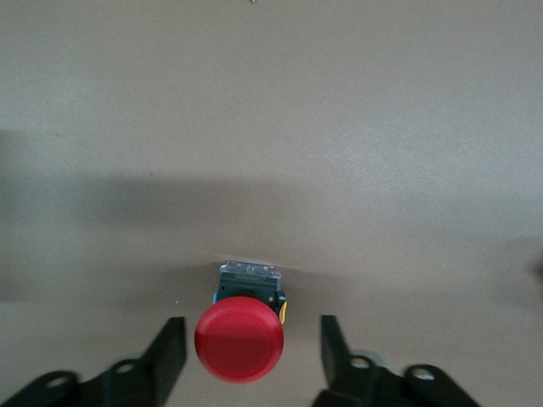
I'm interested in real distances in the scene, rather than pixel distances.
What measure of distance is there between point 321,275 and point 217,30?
0.551 ft

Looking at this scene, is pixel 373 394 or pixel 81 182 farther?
pixel 81 182

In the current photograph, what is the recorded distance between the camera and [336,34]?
0.661 ft

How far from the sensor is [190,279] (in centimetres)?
21.6

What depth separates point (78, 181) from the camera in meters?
0.209

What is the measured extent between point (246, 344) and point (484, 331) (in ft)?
0.583

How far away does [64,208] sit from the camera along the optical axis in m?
0.210

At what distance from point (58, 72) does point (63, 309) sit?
0.152 metres

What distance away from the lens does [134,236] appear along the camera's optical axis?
0.698 ft

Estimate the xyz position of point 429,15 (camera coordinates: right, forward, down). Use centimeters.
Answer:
(9.6, 20.1, -11.8)

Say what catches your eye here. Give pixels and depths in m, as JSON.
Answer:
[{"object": "red button", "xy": [240, 337], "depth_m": 0.139}]

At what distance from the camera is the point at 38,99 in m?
0.203

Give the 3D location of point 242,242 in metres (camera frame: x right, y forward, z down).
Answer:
(-0.021, 0.214, 0.023)

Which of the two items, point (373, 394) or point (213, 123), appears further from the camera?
point (213, 123)

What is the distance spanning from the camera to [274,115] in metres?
0.206

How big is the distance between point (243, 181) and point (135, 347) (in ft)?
0.439

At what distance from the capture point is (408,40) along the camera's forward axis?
202 mm
